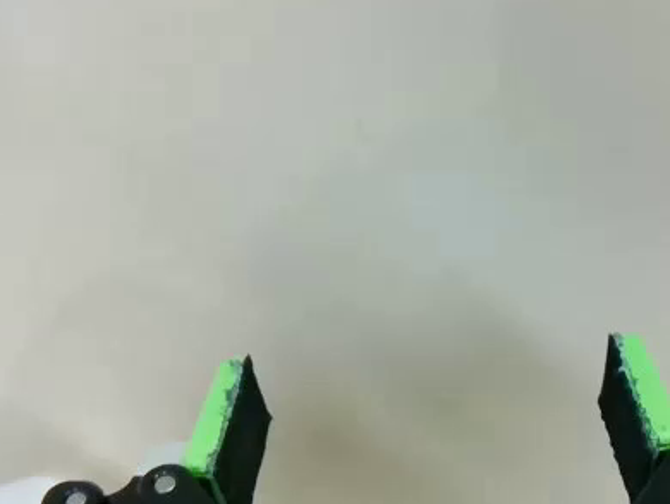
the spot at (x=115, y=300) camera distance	24.2 cm
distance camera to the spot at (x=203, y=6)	24.8 cm
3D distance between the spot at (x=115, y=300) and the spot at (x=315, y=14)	14.2 cm
